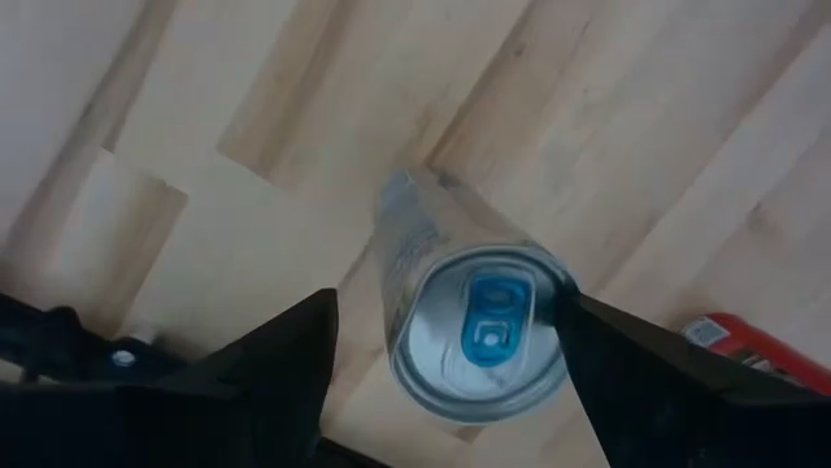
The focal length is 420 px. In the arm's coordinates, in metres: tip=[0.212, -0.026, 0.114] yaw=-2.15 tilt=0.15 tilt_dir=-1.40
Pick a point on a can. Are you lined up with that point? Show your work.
Can: at (474, 284)
Spot straight below the gripper: (456, 309)
Gap right in the image ≈ 0.005 m
Gap up in the image ≈ 0.007 m
Image right, in the arm's axes = (cos(yaw), sin(yaw)) = (cos(-2.15), sin(-2.15)) = (-0.547, -0.837)
Image up, in the arm's axes = (-sin(yaw), cos(yaw)) = (0.837, -0.547)
Move = gap right · image right + gap up · image up = 0.005 · (-0.547, -0.837) + 0.007 · (0.837, -0.547) = (0.003, -0.008) m
Target = tip + move = (0.212, -0.026) + (0.003, -0.008) = (0.215, -0.034) m
Distance to move = √(0.003² + (-0.008)²) = 0.009 m
Lined up (within 0.02 m)? 0.009 < 0.02, so yes
